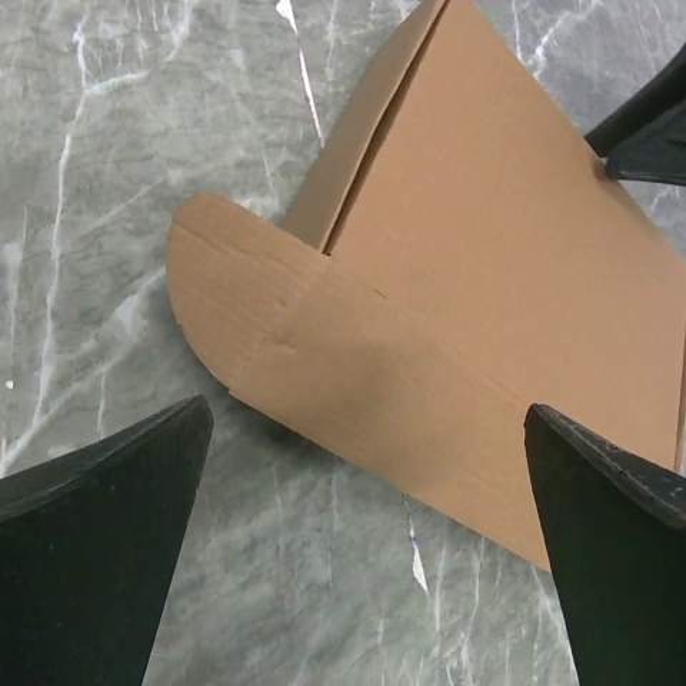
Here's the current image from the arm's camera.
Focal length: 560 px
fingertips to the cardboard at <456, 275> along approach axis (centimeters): 9.5
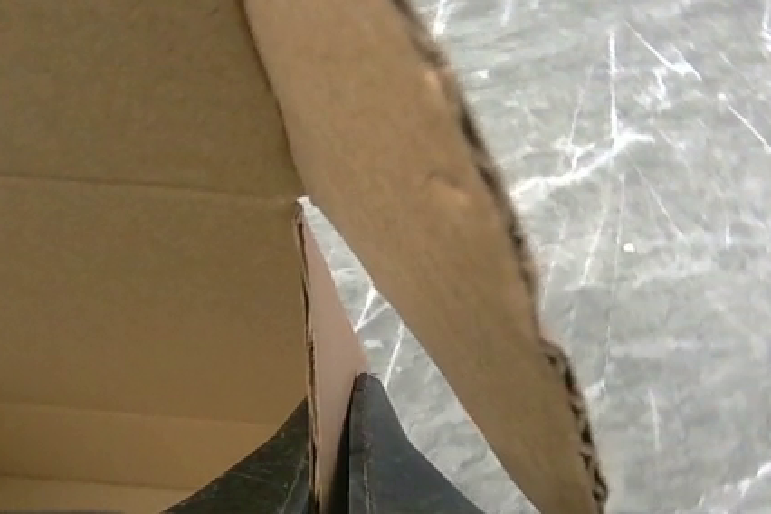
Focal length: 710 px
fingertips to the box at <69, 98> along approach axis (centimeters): 3.4
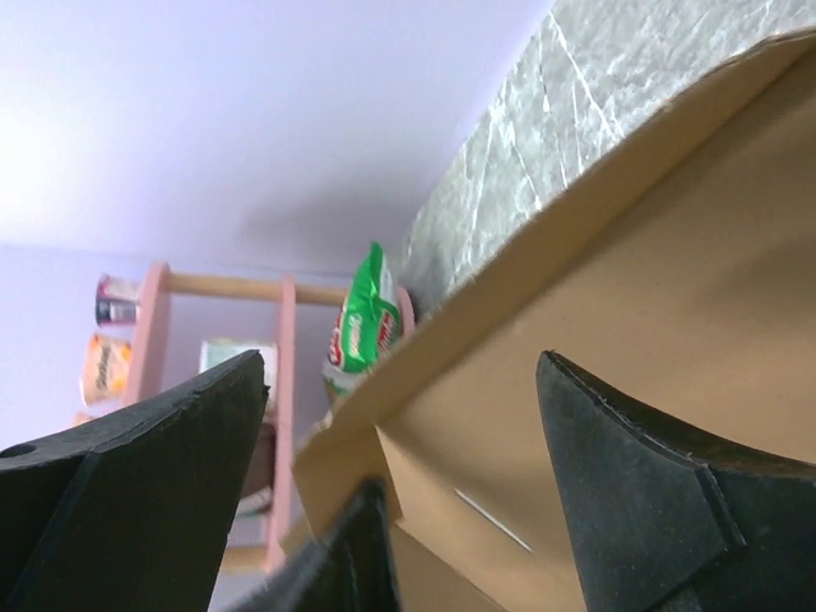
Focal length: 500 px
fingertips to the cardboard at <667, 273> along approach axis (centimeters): 5.5
